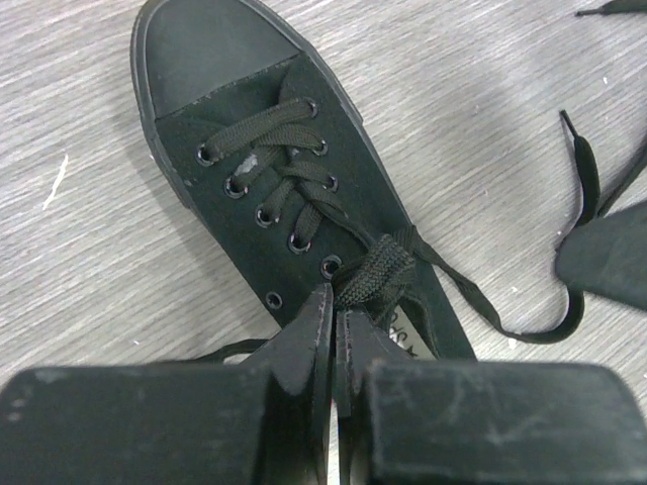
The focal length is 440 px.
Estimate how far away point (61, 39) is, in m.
0.199
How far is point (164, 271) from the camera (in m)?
0.202
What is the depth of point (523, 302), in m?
0.244
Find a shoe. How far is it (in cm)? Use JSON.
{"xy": [261, 147], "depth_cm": 17.1}
